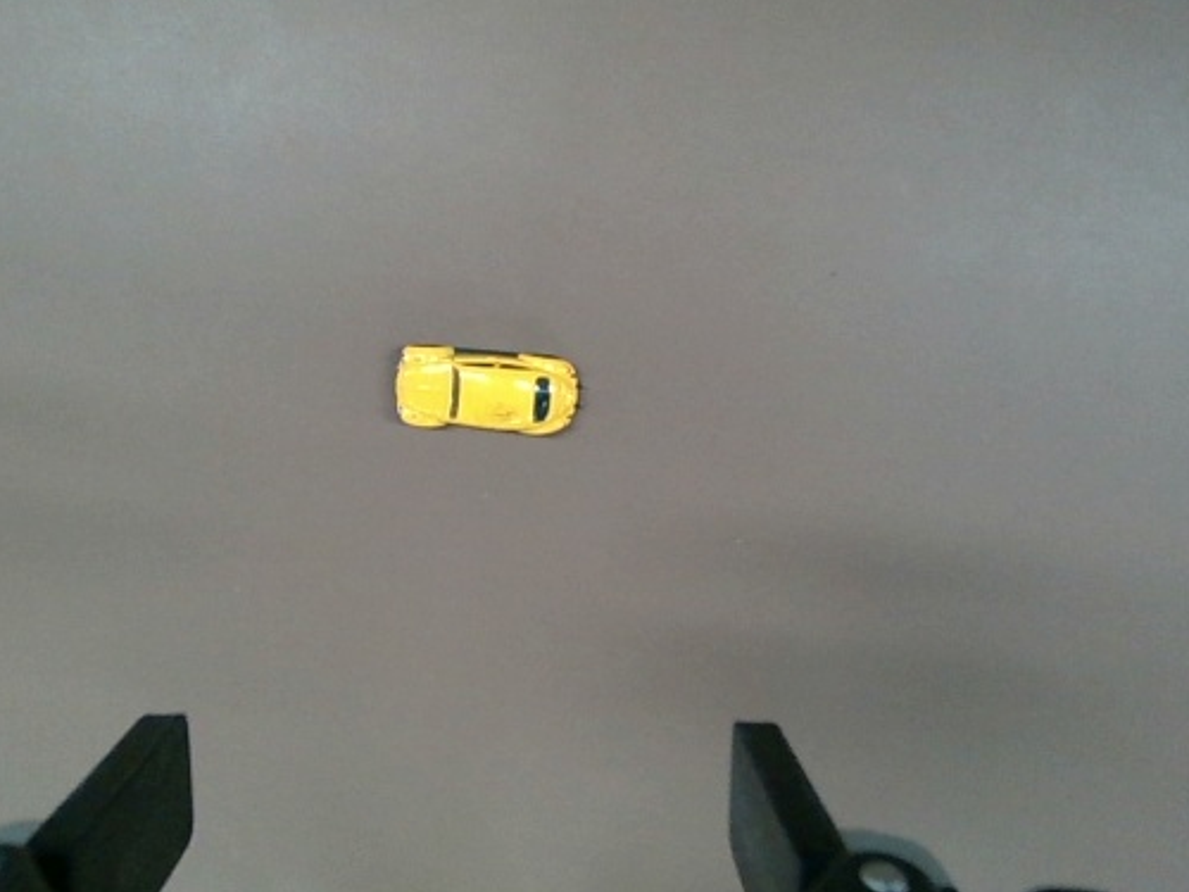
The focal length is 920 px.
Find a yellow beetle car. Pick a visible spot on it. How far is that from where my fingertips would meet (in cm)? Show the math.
Where the fingertips would meet: pixel (468, 740), depth ≈ 16.4 cm
Yellow beetle car: pixel (510, 391), depth ≈ 52.1 cm
Forward = object depth − fingertip depth = 52.1 − 16.4 = 35.7 cm
Right of the fingertips ≈ 0.0 cm
Down from the fingertips ≈ -6.8 cm
Total distance = √(forward² + right² + down²) = √(35.7² + 0.0² + (-6.8)²) = 36.3 cm
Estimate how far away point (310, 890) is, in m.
0.61
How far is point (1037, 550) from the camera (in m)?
0.55
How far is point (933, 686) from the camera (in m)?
0.57
